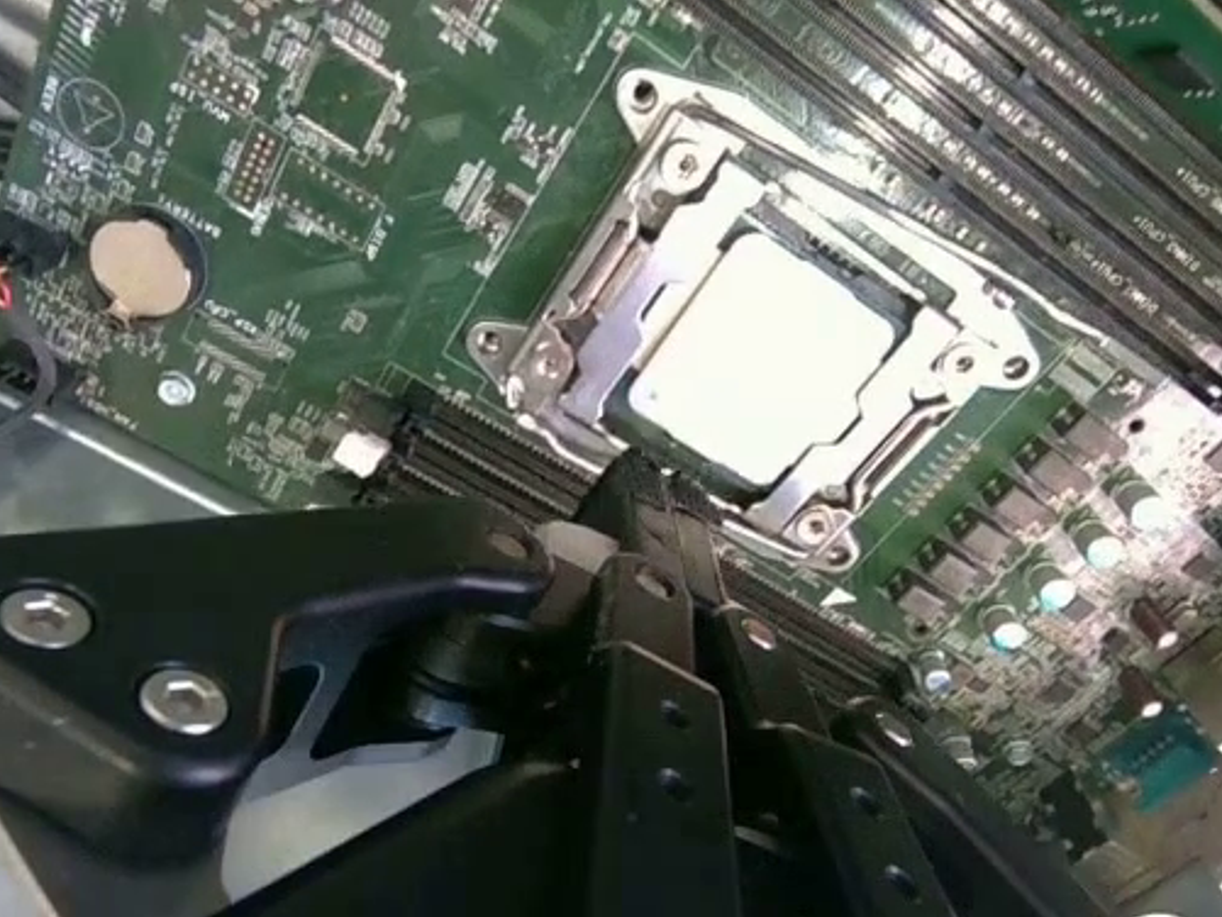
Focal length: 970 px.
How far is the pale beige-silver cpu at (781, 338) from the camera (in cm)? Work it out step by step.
Actual size: about 4.3 cm
Endpoints: (704, 454), (824, 274)
Size in pixels = sqrt((824 - 704)^2 + (454 - 274)^2) = 216 px
Depth = focal length * actual size / size in pixels = 970 * 4.3 / 216 = 19.3 cm
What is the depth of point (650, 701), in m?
0.092
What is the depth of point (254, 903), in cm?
6.3
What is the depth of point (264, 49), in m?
0.172
